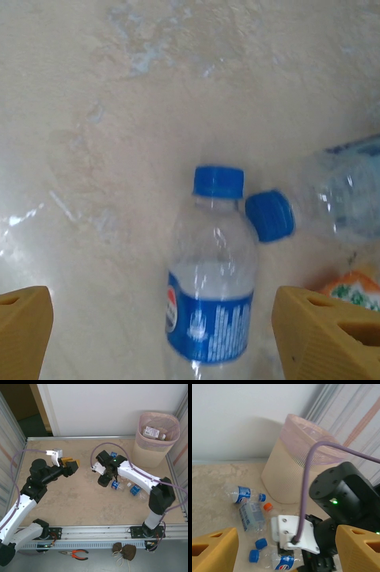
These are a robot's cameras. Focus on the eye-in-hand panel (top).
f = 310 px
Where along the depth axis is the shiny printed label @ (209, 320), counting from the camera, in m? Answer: ~0.18 meters
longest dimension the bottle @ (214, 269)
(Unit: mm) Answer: ~115 millimeters
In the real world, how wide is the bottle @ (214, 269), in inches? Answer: ~2 inches
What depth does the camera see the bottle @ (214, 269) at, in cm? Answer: ~18 centimeters
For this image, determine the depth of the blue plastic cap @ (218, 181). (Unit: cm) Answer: ~18 centimeters
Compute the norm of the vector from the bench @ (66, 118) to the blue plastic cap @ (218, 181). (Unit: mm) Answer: ~103 millimeters
